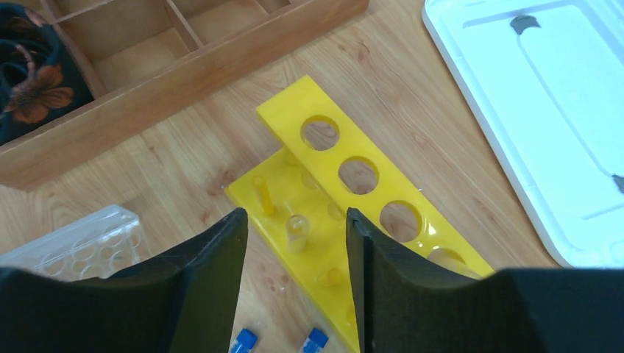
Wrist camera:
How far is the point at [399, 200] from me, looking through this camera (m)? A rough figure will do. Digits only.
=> 0.16
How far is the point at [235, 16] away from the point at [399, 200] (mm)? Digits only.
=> 255
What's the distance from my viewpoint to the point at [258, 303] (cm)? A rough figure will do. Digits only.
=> 23
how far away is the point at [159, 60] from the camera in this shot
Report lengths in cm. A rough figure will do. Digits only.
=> 29
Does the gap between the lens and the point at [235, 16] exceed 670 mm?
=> no
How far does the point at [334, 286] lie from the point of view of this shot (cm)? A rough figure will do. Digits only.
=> 22
